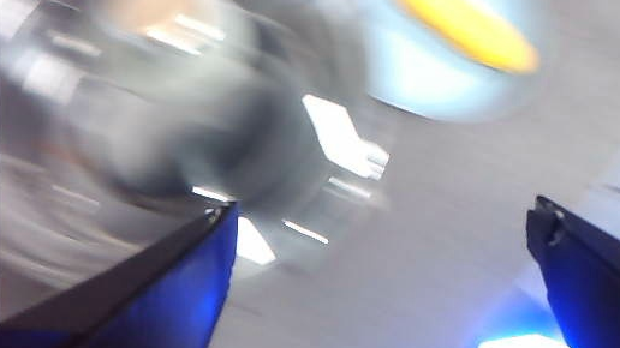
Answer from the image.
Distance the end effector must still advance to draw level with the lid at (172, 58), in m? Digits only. 0.169
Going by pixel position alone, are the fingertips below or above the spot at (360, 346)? above
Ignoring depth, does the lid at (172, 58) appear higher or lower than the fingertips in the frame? higher
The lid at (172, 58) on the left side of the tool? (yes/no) yes
